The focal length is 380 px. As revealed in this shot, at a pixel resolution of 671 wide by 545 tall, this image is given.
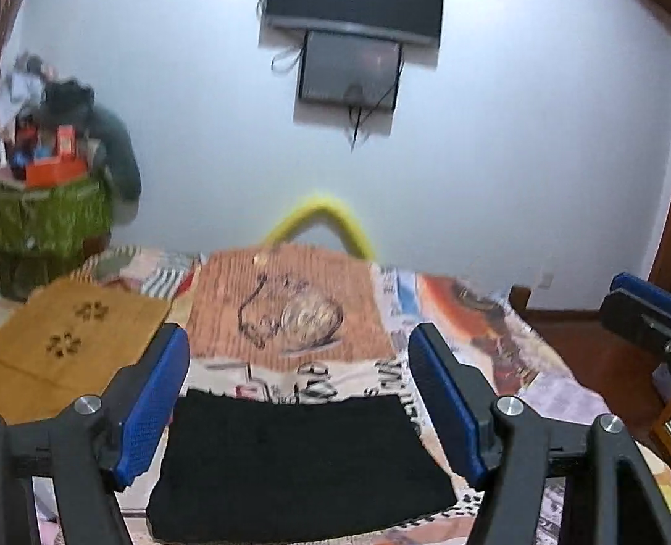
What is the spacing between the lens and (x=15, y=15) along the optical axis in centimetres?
102.5

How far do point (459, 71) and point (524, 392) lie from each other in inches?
53.97

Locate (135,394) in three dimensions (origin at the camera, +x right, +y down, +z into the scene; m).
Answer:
(-0.046, 0.030, 0.078)

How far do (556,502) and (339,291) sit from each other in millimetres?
653

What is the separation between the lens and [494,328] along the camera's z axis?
82.8 cm

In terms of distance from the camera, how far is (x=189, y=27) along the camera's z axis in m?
1.275

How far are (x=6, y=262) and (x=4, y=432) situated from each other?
184.9 centimetres

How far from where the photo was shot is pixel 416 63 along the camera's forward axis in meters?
1.394

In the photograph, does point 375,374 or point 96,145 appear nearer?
point 375,374

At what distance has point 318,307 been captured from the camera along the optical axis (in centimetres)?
80.9

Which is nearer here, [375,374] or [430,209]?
[375,374]

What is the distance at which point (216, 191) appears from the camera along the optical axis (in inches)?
62.41

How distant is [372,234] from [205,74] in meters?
1.017

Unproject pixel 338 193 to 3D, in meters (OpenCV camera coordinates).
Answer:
(0.015, -0.340, 1.619)

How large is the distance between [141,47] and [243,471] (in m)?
1.678

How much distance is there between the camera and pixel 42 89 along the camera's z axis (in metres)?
1.123

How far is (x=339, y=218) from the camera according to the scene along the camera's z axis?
1640 mm

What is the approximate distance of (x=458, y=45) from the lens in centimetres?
136.3

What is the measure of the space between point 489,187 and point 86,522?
1.817 metres

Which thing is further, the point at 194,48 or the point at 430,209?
the point at 430,209

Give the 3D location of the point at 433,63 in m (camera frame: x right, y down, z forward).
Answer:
(0.436, -0.864, 1.396)
